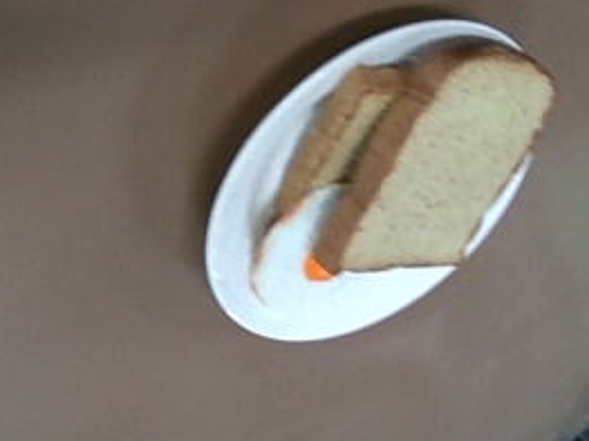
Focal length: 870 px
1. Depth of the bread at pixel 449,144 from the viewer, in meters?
I'd estimate 0.442m.
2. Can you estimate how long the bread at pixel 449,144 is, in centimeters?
Roughly 13.9cm at its longest.
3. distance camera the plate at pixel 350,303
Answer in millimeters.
Maybe 533mm.
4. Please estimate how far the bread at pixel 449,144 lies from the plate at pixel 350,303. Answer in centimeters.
Best guess: 13.9cm.
